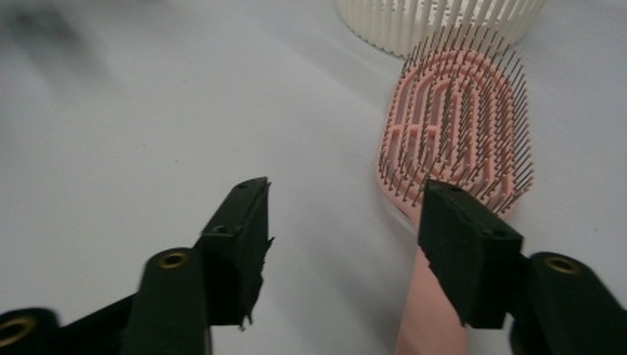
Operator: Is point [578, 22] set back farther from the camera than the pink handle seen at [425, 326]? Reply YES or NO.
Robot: YES
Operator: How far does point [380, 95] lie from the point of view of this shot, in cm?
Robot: 21.0 cm
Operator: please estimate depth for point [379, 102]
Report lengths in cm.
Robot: 20.7 cm
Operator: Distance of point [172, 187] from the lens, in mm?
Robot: 188 mm
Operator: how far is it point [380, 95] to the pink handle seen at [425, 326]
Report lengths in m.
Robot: 0.142 m
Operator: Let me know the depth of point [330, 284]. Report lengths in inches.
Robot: 5.9 in
